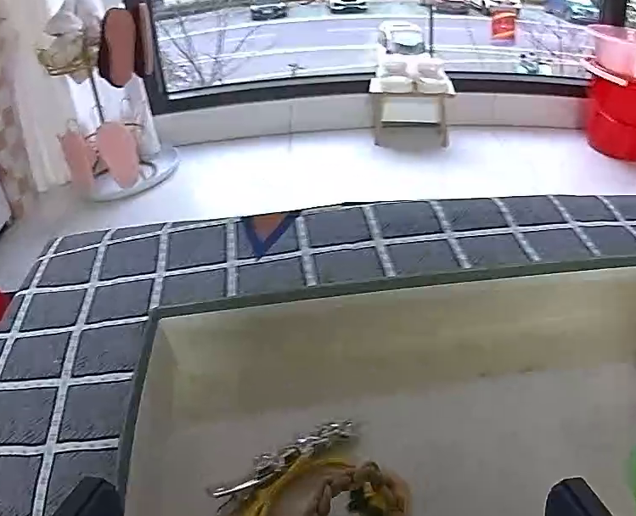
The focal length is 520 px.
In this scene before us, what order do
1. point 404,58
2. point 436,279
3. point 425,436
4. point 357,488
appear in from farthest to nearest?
point 404,58, point 436,279, point 425,436, point 357,488

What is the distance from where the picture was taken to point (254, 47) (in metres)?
1.817

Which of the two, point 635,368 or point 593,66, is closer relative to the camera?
point 635,368

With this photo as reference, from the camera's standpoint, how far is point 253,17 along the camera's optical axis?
5.755ft

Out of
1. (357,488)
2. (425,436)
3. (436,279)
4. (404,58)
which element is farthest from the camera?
(404,58)

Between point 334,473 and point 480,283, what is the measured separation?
106 mm

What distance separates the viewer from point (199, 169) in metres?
1.716

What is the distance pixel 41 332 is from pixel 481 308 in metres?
0.231

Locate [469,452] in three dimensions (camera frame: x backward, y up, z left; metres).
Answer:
(-0.183, -0.073, -0.058)

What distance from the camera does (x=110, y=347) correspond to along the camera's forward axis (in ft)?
0.817

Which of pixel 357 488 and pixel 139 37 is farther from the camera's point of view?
pixel 139 37

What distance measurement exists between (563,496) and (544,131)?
1999mm

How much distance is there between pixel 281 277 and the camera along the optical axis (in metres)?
0.285

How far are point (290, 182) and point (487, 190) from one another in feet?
1.921

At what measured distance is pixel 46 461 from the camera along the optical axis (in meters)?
0.193

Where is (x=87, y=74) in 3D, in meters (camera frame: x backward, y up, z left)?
(-1.479, 0.601, 0.721)

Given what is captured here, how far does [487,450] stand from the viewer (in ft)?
0.597

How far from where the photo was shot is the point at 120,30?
134.3 centimetres

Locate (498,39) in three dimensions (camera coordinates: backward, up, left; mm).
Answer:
(-1773, 842, -662)

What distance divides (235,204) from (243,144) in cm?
44.4

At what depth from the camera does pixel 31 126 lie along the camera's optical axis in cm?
157.4

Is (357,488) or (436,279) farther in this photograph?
(436,279)

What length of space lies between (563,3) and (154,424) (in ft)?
6.794
